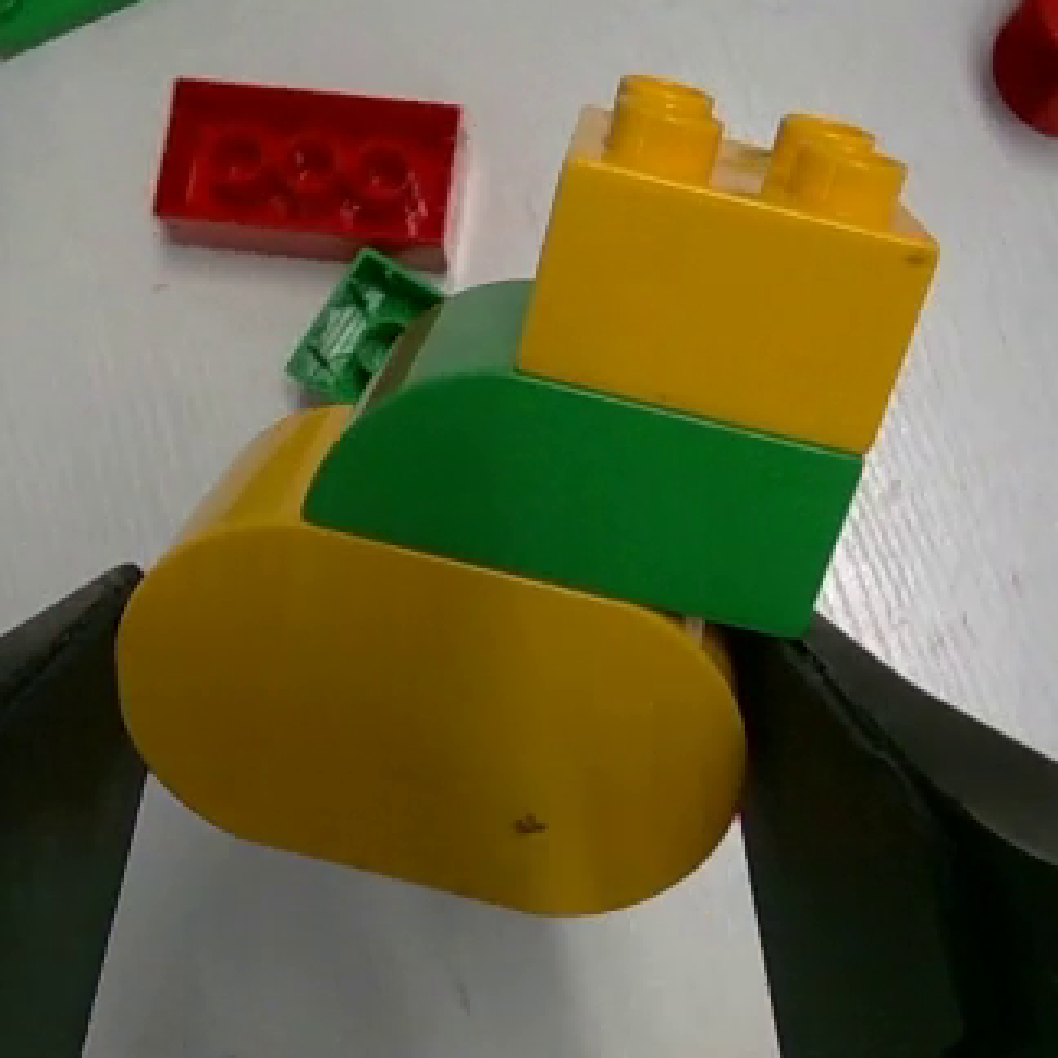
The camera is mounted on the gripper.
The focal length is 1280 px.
If the yellow oval lego at (448, 726) were pushed to the red lego at (282, 171), would it move closer to the viewer or farther from the viewer? farther
Is the red lego at (282, 171) less than 2 cm wide? True or false? false
Does the yellow studded lego at (726, 279) measure wider than 2 cm? True or false? true
